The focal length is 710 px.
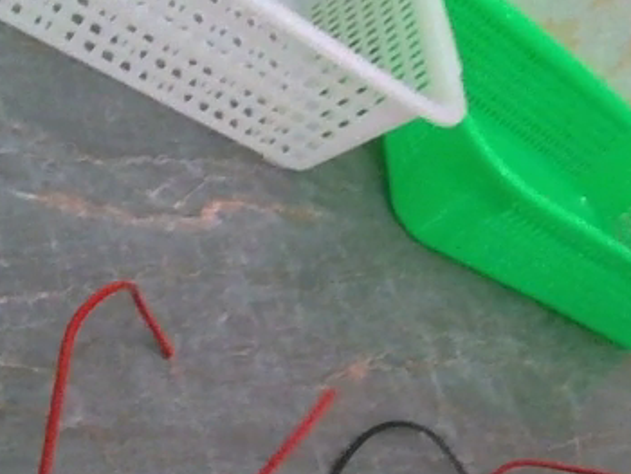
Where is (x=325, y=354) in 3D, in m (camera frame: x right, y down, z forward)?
(0.005, 0.061, 0.366)

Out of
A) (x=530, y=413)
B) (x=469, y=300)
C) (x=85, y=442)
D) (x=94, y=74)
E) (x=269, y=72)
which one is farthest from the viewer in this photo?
(x=469, y=300)

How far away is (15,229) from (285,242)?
14.7cm

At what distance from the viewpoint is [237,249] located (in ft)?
1.215

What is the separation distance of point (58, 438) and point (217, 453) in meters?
0.065

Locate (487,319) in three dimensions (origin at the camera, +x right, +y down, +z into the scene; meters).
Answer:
(0.120, 0.058, 0.486)

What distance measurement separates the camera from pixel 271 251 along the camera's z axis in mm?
387

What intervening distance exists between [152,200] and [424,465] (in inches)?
7.64

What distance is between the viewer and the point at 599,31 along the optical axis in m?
0.631

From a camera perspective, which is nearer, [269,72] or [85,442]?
[85,442]

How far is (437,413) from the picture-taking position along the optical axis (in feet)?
1.295

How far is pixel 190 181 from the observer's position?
37.9 centimetres

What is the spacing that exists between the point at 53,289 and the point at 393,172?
257mm

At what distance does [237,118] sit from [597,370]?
0.354 m

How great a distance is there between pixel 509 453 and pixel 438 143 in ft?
0.633

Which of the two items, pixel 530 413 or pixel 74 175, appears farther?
pixel 530 413

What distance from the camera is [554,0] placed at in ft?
1.990

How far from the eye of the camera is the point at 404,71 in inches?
16.75

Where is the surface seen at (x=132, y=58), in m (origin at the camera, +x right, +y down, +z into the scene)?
(-0.089, -0.087, 0.359)

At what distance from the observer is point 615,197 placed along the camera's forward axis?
0.712 m

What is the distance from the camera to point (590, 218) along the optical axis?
714mm

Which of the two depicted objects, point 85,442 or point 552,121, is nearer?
point 85,442

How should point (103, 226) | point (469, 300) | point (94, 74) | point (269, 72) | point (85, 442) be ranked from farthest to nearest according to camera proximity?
point (469, 300) → point (94, 74) → point (269, 72) → point (103, 226) → point (85, 442)
